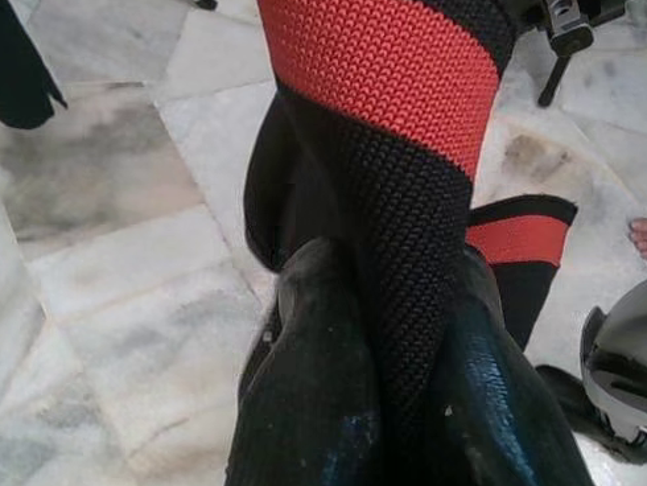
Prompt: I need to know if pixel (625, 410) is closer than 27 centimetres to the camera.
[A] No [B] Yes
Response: A

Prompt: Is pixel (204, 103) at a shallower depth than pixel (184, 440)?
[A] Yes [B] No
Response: B

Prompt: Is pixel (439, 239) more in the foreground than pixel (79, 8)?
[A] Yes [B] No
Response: A

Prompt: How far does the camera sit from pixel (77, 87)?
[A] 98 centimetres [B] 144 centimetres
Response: A

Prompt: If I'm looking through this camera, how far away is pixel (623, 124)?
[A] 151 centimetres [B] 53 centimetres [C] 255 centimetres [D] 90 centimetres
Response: D

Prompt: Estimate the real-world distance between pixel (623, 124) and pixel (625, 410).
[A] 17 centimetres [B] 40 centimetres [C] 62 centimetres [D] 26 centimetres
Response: C

